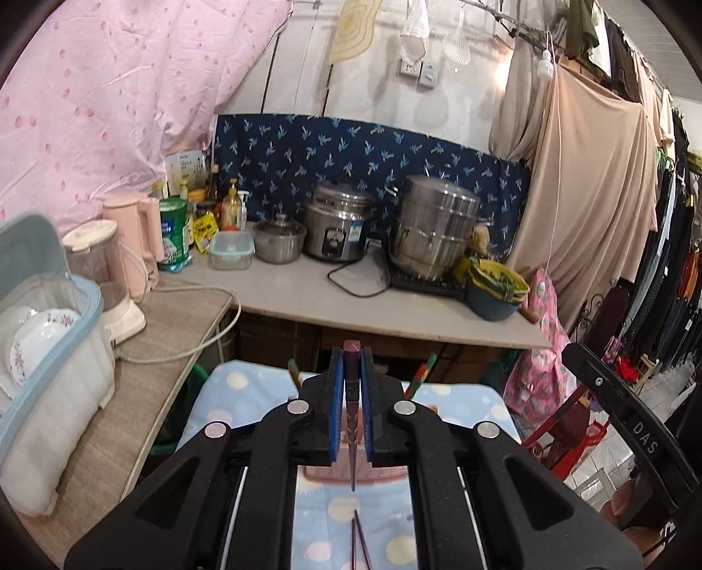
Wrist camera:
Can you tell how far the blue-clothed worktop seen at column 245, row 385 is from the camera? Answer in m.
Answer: 0.499
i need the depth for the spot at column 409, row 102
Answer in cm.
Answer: 101.1
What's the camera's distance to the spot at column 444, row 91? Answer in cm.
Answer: 97.4
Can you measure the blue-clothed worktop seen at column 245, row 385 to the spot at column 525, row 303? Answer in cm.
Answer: 111.5
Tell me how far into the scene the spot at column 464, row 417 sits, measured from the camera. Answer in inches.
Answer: 20.1
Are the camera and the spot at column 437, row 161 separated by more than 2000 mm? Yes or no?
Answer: No.
